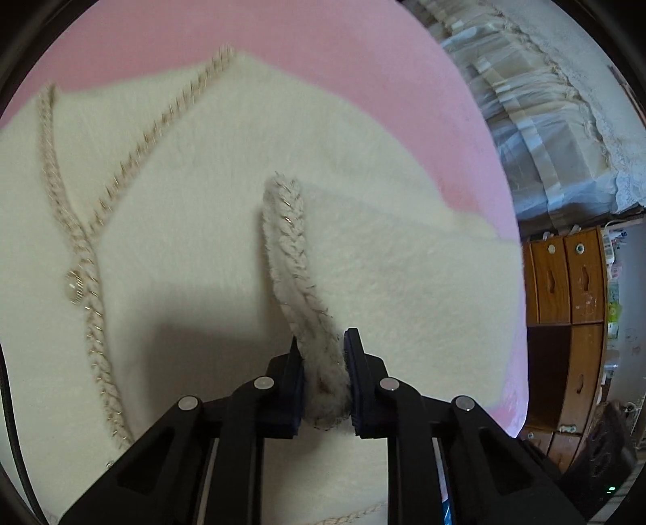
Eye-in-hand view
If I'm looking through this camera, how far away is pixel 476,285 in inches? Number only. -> 7.7
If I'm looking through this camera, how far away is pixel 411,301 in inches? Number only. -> 6.2
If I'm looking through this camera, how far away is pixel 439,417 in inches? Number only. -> 2.4
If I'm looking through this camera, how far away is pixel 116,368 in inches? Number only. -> 3.8
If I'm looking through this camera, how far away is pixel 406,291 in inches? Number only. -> 6.1
